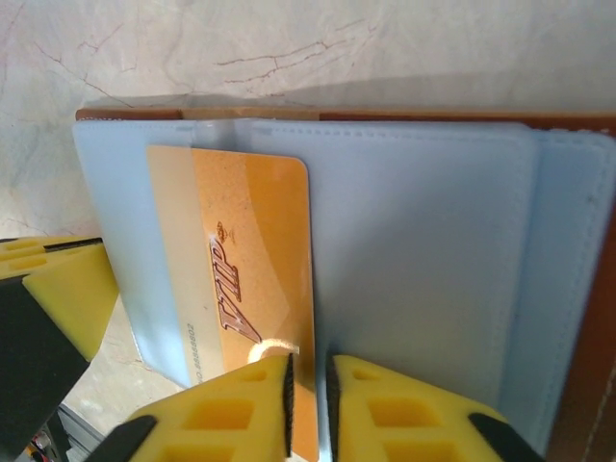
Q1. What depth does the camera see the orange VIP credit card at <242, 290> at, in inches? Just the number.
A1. 3.9

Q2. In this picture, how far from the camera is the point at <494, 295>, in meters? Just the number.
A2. 0.065

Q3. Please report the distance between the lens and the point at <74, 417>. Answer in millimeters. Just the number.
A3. 280

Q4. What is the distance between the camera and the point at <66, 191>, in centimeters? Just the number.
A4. 16.1

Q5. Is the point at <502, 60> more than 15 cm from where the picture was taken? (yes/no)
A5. No.

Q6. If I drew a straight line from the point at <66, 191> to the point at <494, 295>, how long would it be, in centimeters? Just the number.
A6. 16.8

